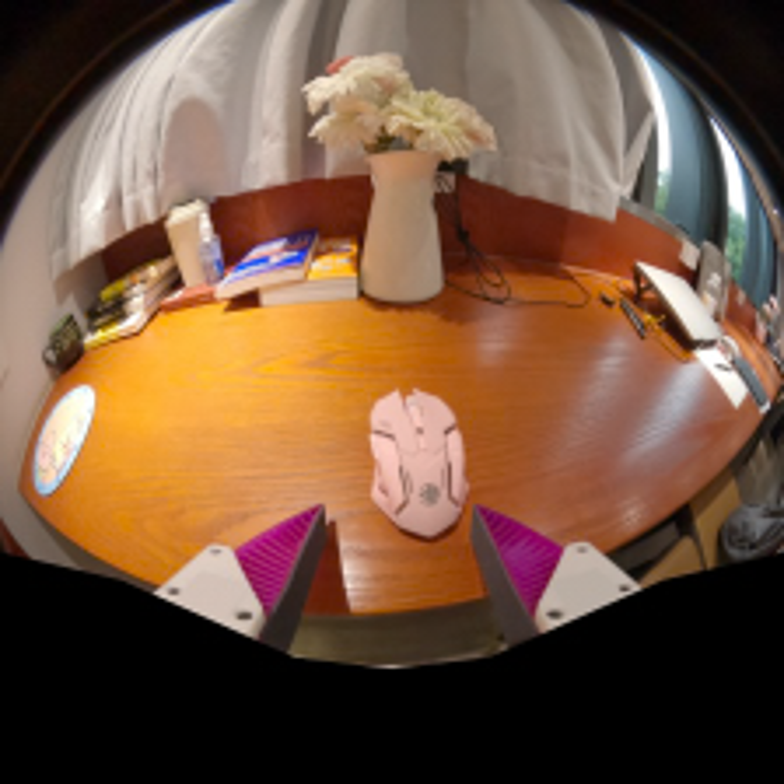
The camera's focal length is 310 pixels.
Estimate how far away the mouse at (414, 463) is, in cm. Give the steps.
Real size ≈ 5.8 cm
Edge pixels: (376, 463), (463, 463)
Size in pixels = 463 - 376 = 87 px
Distance = focal length × real size / size in pixels = 310 × 5.8 / 87 = 20.7 cm
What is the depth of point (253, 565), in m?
0.092
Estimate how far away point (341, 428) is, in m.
0.261
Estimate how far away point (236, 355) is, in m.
0.338
